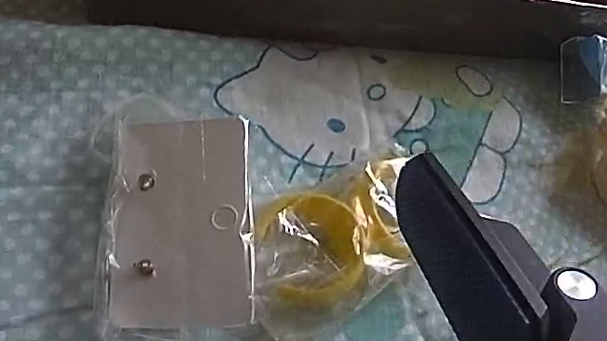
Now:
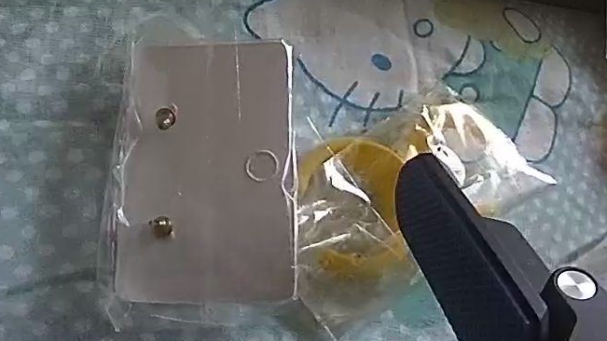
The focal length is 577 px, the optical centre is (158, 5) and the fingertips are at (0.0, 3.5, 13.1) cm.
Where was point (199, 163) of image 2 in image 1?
[173, 216]
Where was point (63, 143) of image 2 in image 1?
[66, 203]
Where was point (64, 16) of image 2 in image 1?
[63, 99]
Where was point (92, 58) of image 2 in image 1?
[87, 134]
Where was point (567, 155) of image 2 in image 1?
[516, 194]
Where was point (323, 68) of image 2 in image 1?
[283, 133]
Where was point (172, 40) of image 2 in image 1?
[152, 118]
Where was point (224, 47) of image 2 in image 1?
[192, 124]
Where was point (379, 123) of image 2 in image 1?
[330, 178]
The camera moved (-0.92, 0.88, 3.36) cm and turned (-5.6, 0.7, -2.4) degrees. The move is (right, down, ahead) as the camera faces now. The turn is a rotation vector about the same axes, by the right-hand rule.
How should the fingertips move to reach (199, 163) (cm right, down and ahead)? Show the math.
In image 1: (173, 216)
Lens distortion: small
Corrected for the turn = (173, 216) rotated by (5.6, -0.7, 2.4) degrees = (158, 154)
Parallax in x = 158 - 199 = -41 px
Pixels from centre = 158 - 158 = 0 px
Depth = (focal length * move right - pixels from centre * move ahead) / parallax = (577 * (-0.92) - 0 * 3.36) / (-41) = (-530.84 - 0) / (-41) = -530.84 / (-41) = 12.9 cm
Right of the camera = (x - centre x) * depth / focal length = (199 - 158) * 12.9 / 577 = 0.9 cm
Down from the camera = (y - centre y) * depth / focal length = (163 - 5) * 12.9 / 577 = 3.5 cm
From the fingertips = (right, down, depth) - fingertips = (0.9, 3.5, 12.9) - (0.0, 3.5, 13.1) = (0.9, 0.0, -0.2) cm
Between the fingers? yes
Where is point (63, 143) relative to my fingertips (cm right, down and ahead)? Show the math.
In image 1: (66, 203)
Lens distortion: small
Corrected for the turn = (66, 203) rotated by (5.6, -0.7, 2.4) degrees = (55, 138)
Parallax in x = 55 - 63 = -8 px, too small to triangulate
Depth by eye: about 13.6 cm
Right of the camera = (x - centre x) * depth / focal length = (63 - 158) * 13.6 / 577 = -2.2 cm
Down from the camera = (y - centre y) * depth / focal length = (143 - 5) * 13.6 / 577 = 3.3 cm
From the fingertips = (right, down, depth) - fingertips = (-2.2, 3.3, 13.6) - (0.0, 3.5, 13.1) = (-2.2, -0.2, 0.5) cm
Between the fingers? maybe
